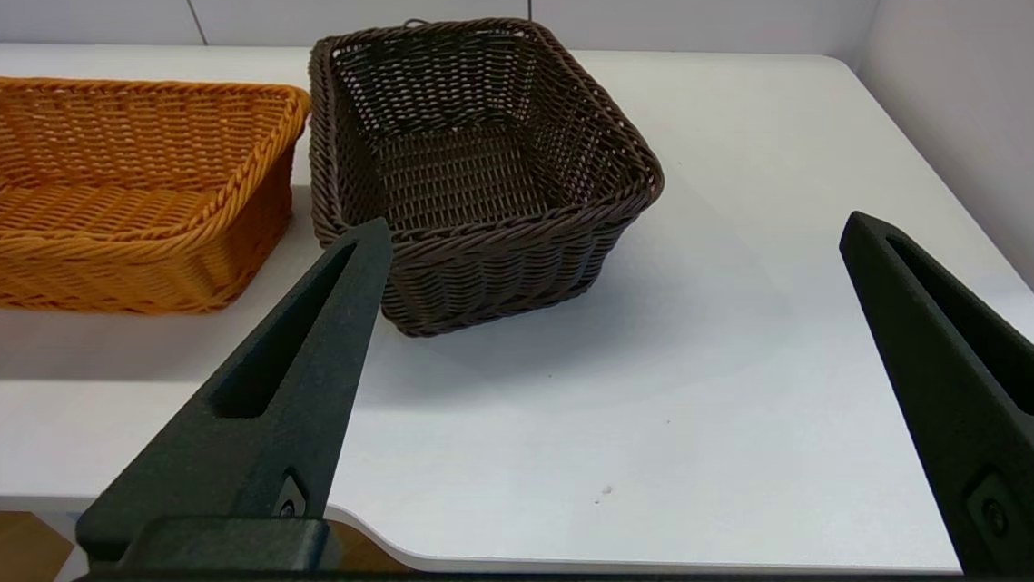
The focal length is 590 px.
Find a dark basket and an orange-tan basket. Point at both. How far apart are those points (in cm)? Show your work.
Dark basket: at (474, 164), depth ≈ 51.0 cm
Orange-tan basket: at (123, 192), depth ≈ 48.2 cm
Gap across the image ≈ 28.8 cm
Depth gap = 51.0 - 48.2 = 2.8 cm
Total distance = √(gap across the image² + depth gap²) = √(28.8² + 2.8²) = 28.9 cm
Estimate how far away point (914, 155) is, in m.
0.538
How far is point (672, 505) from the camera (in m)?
0.279
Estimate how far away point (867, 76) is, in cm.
71.2
